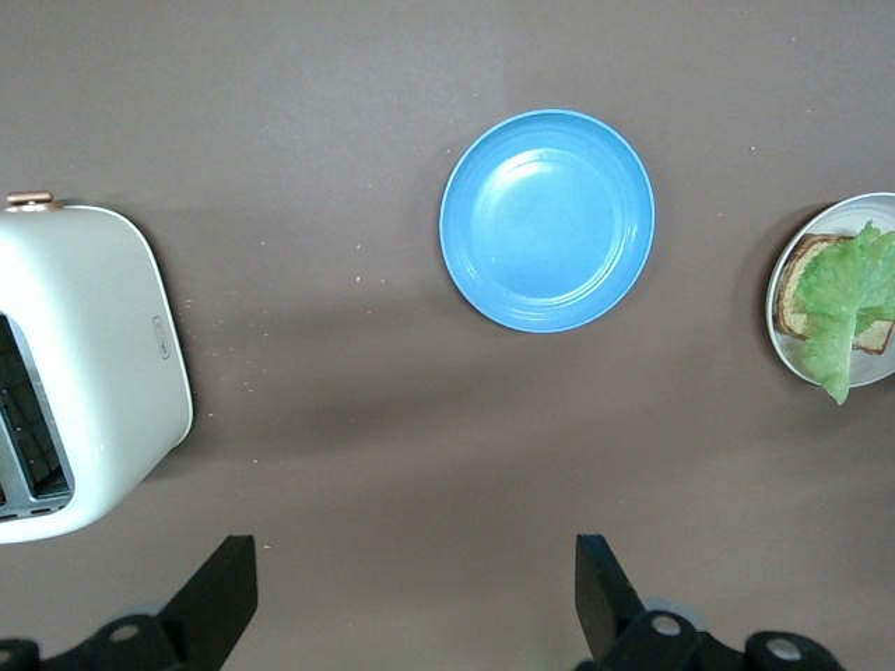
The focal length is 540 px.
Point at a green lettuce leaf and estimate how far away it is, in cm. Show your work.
Location: (846, 285)
Opposite edges: (845, 241), (845, 399)
Size in pixels = 399 − 241 = 158 px
Physical size ≈ 15.0 cm
Distance = focal length × physical size ÷ size in pixels = 540 × 15.0 ÷ 158 = 51.3 cm
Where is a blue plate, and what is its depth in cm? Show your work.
Location: (548, 208)
Opposite edges: (547, 111), (547, 332)
Size in pixels = 332 − 111 = 221 px
Physical size ≈ 19.8 cm
Distance = focal length × physical size ÷ size in pixels = 540 × 19.8 ÷ 221 = 48.4 cm
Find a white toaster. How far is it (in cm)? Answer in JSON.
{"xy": [94, 385], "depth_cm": 36.4}
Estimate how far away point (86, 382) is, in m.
0.36
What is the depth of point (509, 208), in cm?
49.6
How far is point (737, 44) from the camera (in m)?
0.48
